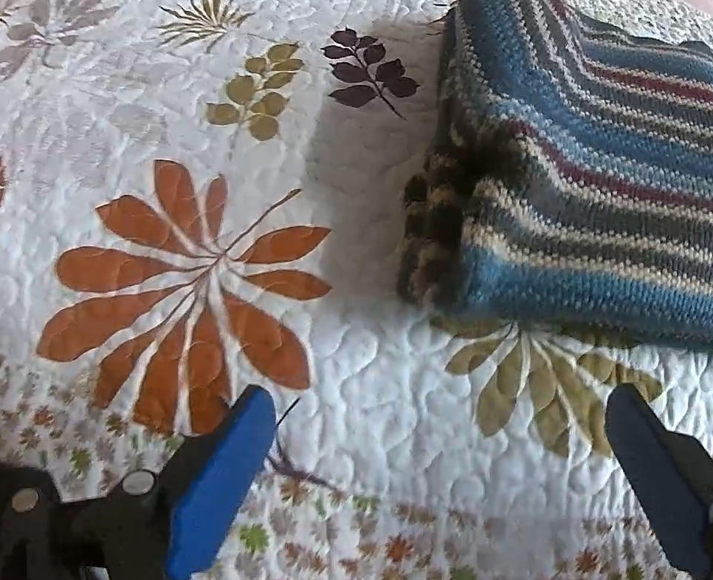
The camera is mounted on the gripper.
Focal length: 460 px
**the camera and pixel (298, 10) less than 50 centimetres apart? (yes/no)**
yes

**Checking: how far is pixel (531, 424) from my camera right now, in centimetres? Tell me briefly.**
Measured from the camera, pixel (531, 424) is 22.1 centimetres away.

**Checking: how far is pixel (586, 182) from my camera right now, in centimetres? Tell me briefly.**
Pixel (586, 182) lies at roughly 20.7 centimetres from the camera.

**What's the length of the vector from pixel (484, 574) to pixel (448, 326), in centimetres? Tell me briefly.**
The straight-line distance between pixel (484, 574) and pixel (448, 326) is 13.3 centimetres.

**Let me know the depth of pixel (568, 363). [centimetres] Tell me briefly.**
From where the picture was taken, pixel (568, 363) is about 23.7 centimetres away.

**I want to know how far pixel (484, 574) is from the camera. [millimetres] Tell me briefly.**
Seen from the camera, pixel (484, 574) lies at a depth of 187 millimetres.

